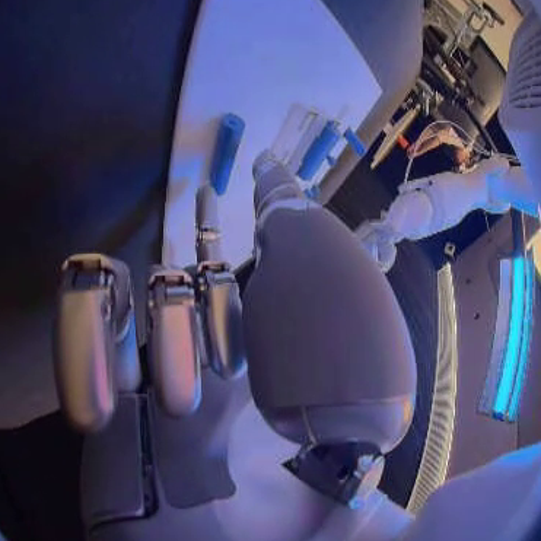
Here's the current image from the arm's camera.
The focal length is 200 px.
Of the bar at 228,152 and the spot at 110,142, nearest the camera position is the spot at 110,142.
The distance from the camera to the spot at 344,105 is eight inches.
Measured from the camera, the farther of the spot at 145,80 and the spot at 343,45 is the spot at 343,45.
